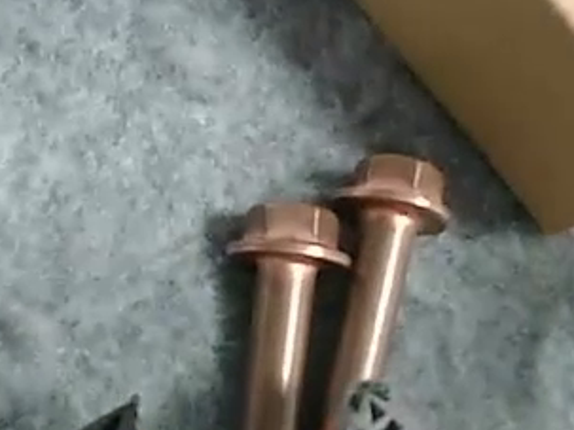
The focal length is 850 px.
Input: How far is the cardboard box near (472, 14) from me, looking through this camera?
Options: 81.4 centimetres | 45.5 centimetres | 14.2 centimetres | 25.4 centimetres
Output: 14.2 centimetres
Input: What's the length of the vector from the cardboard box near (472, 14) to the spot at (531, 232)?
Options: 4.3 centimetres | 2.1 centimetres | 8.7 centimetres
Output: 4.3 centimetres
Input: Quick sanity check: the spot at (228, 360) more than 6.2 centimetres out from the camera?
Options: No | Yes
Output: Yes
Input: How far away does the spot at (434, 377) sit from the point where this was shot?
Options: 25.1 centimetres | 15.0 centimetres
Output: 15.0 centimetres
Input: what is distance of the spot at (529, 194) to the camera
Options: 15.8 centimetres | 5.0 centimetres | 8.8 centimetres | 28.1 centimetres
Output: 15.8 centimetres
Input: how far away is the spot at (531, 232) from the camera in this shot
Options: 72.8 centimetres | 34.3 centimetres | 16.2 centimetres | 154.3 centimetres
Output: 16.2 centimetres
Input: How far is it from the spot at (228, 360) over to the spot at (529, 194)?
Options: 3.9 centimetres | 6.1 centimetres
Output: 6.1 centimetres
